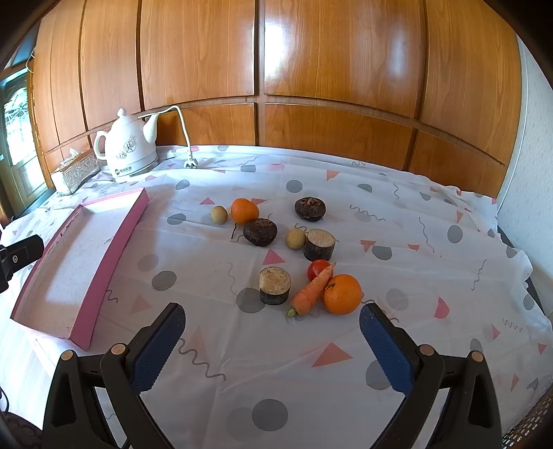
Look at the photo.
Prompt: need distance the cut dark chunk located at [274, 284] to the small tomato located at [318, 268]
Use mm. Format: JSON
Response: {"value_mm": 51}

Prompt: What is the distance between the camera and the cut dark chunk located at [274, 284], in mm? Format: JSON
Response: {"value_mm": 197}

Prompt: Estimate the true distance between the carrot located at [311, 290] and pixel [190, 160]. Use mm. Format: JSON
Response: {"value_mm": 396}

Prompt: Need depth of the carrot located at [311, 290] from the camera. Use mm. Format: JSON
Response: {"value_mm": 191}

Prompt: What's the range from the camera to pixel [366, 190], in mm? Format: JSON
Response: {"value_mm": 364}

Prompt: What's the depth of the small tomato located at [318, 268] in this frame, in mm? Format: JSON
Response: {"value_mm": 217}

